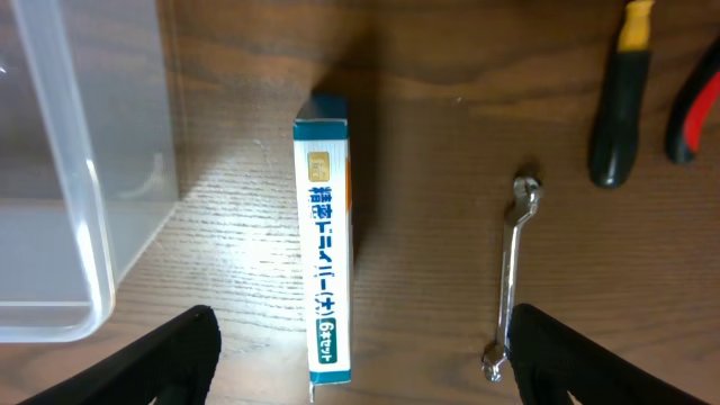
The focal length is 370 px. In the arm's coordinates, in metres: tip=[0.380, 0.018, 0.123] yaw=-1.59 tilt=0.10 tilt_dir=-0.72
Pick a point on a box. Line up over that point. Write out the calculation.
Box: at (321, 136)
Going straight down, the gripper lands at: (347, 236)
Error right in the picture ≈ -0.010 m
Error up in the picture ≈ 0.041 m
Picture right, in the arm's axes = (cos(yaw), sin(yaw)) = (cos(-1.59), sin(-1.59)) = (-0.019, -1.000)
Picture up, in the arm's axes = (-sin(yaw), cos(yaw)) = (1.000, -0.019)
Move = error right * picture right + error up * picture up = -0.010 * (-0.019, -1.000) + 0.041 * (1.000, -0.019) = (0.041, 0.009) m
New position = tip + move = (0.380, 0.018) + (0.041, 0.009) = (0.421, 0.027) m
Distance to move = sqrt(0.041^2 + 0.009^2) = 0.042 m
Lined up already (within 0.02 m)? 0.042 >= 0.02, so no
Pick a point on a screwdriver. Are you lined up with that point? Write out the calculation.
Screwdriver: at (613, 142)
Going straight down, the gripper lands at: (347, 236)
Error right in the picture ≈ 0.149 m
Error up in the picture ≈ 0.028 m
Picture right, in the arm's axes = (cos(yaw), sin(yaw)) = (cos(-1.59), sin(-1.59)) = (-0.019, -1.000)
Picture up, in the arm's axes = (-sin(yaw), cos(yaw)) = (1.000, -0.019)
Move = error right * picture right + error up * picture up = 0.149 * (-0.019, -1.000) + 0.028 * (1.000, -0.019) = (0.025, -0.150) m
New position = tip + move = (0.380, 0.018) + (0.025, -0.150) = (0.405, -0.132) m
Distance to move = sqrt(0.025^2 + (-0.150)^2) = 0.152 m
Lined up (within 0.02 m)? 0.152 >= 0.02, so no
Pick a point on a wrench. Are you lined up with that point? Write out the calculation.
Wrench: at (525, 186)
Going straight down, the gripper lands at: (347, 236)
Error right in the picture ≈ 0.112 m
Error up in the picture ≈ -0.003 m
Picture right, in the arm's axes = (cos(yaw), sin(yaw)) = (cos(-1.59), sin(-1.59)) = (-0.019, -1.000)
Picture up, in the arm's axes = (-sin(yaw), cos(yaw)) = (1.000, -0.019)
Move = error right * picture right + error up * picture up = 0.112 * (-0.019, -1.000) + (-0.003) * (1.000, -0.019) = (-0.005, -0.112) m
New position = tip + move = (0.380, 0.018) + (-0.005, -0.112) = (0.375, -0.094) m
Distance to move = sqrt((-0.005)^2 + (-0.112)^2) = 0.112 m
Lined up (within 0.02 m)? 0.112 >= 0.02, so no
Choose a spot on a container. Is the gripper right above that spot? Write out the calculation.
Container: at (88, 183)
Going straight down, the gripper lands at: (347, 236)
Error right in the picture ≈ -0.090 m
Error up in the picture ≈ 0.027 m
Picture right, in the arm's axes = (cos(yaw), sin(yaw)) = (cos(-1.59), sin(-1.59)) = (-0.019, -1.000)
Picture up, in the arm's axes = (-sin(yaw), cos(yaw)) = (1.000, -0.019)
Move = error right * picture right + error up * picture up = -0.090 * (-0.019, -1.000) + 0.027 * (1.000, -0.019) = (0.029, 0.089) m
New position = tip + move = (0.380, 0.018) + (0.029, 0.089) = (0.409, 0.107) m
Distance to move = sqrt(0.029^2 + 0.089^2) = 0.094 m
Lined up (within 0.02 m)? 0.094 >= 0.02, so no
